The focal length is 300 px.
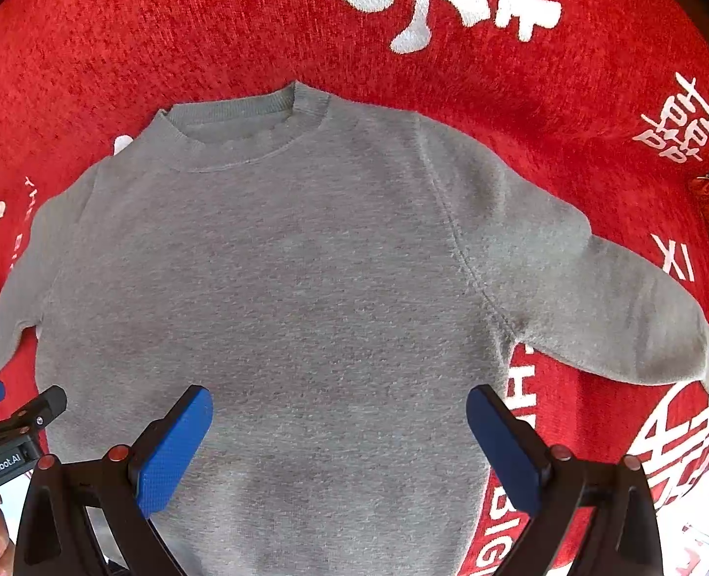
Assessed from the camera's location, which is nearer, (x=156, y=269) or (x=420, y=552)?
(x=420, y=552)

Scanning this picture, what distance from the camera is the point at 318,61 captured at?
199 millimetres

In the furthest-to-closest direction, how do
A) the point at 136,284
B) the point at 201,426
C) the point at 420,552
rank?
the point at 136,284 > the point at 420,552 > the point at 201,426

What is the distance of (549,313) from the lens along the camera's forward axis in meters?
0.20

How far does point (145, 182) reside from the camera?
8.72 inches

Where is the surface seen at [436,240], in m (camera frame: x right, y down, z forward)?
(0.058, -0.033, 0.207)

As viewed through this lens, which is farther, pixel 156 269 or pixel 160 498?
pixel 156 269

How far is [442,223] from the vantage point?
0.692ft

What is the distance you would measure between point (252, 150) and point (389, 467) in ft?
0.87

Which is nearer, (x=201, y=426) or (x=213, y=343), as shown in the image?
(x=201, y=426)

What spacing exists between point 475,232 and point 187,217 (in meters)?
0.22

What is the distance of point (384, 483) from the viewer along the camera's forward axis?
0.17m

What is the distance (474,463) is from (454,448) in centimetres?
2.1

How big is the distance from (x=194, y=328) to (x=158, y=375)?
0.05 metres

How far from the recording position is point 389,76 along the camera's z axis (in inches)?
8.51

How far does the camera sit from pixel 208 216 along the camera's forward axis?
21.2 cm

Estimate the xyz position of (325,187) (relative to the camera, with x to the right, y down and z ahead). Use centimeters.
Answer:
(-2.1, -7.5, 21.8)

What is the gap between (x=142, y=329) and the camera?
7.35 inches

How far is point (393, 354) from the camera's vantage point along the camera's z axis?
0.19 m

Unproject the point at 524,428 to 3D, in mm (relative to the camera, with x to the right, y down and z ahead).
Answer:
(53, 43, 76)

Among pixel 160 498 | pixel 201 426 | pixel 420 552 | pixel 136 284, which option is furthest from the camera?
pixel 136 284

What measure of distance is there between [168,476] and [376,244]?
0.18 m

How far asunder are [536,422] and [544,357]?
5.1cm
